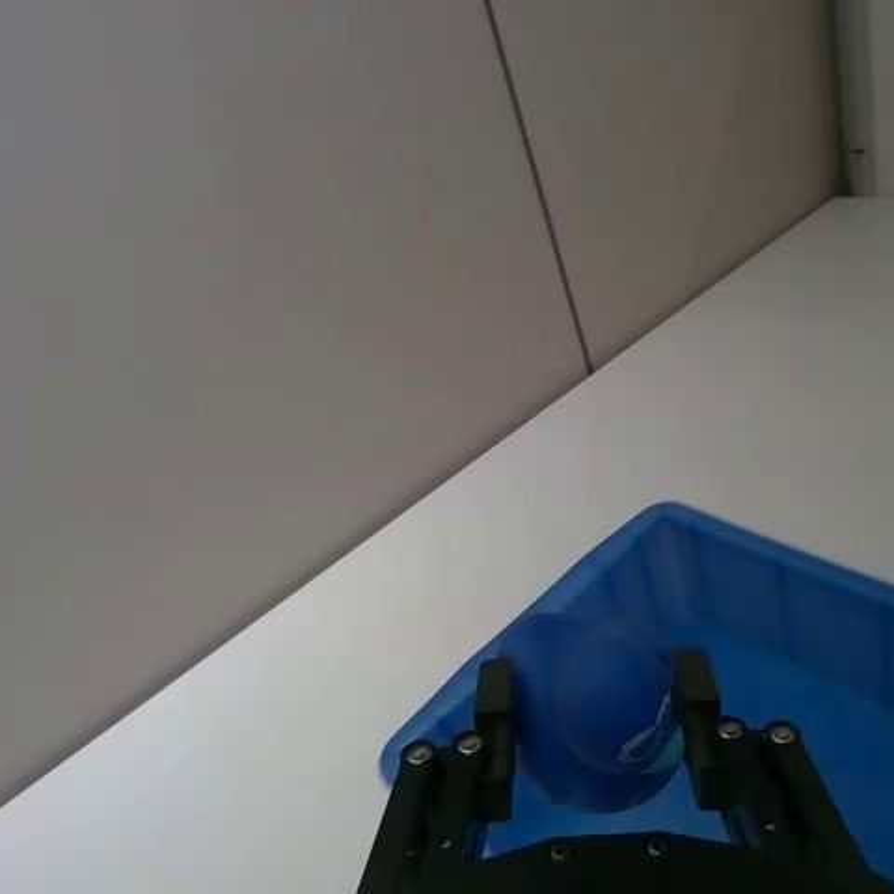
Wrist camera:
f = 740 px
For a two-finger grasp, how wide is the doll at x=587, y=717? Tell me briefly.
A gripper closing on the doll at x=587, y=717 needs an opening of about 3.2 centimeters.

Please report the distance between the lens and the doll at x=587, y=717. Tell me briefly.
The doll at x=587, y=717 sits 14.8 centimeters from the camera.

